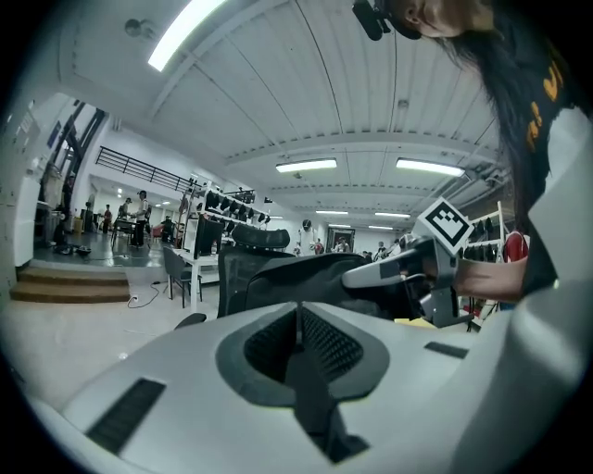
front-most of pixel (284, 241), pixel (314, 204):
pixel (284, 241)
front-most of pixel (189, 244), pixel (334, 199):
pixel (189, 244)
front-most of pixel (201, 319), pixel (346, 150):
pixel (201, 319)
